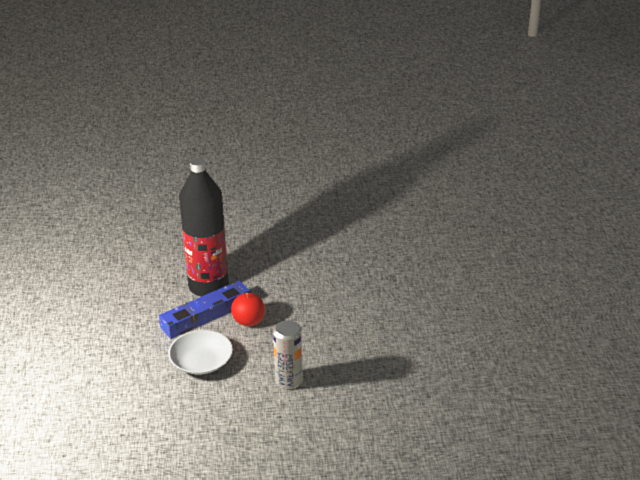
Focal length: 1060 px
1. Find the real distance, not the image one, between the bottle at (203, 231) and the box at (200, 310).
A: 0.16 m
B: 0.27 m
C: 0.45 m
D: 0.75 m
A: 0.16 m
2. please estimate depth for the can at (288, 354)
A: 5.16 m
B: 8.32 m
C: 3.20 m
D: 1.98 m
D: 1.98 m
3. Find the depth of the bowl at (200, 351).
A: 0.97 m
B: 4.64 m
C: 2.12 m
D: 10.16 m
C: 2.12 m
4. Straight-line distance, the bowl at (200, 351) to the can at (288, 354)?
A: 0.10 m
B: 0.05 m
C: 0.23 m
C: 0.23 m
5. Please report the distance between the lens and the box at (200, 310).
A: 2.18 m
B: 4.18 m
A: 2.18 m
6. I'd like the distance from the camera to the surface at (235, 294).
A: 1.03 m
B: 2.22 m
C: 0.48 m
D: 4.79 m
B: 2.22 m
